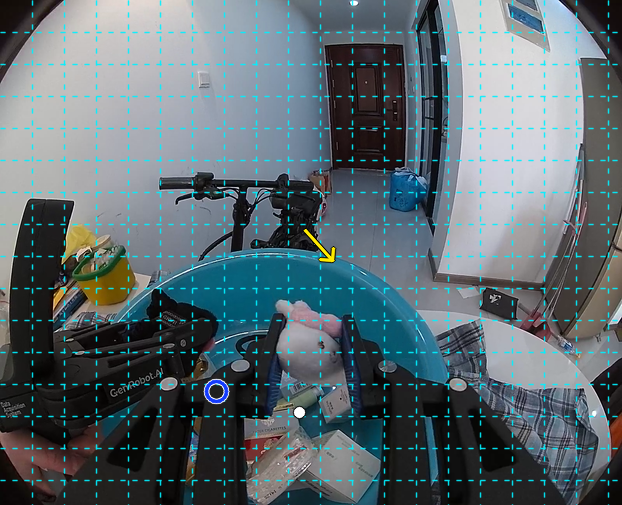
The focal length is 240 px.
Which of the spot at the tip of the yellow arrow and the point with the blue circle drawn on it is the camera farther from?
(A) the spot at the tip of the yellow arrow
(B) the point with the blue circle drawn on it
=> (A)
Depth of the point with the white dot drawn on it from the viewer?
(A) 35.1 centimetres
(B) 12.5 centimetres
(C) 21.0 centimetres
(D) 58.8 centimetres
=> (C)
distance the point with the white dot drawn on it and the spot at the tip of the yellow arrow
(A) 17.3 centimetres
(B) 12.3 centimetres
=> (A)
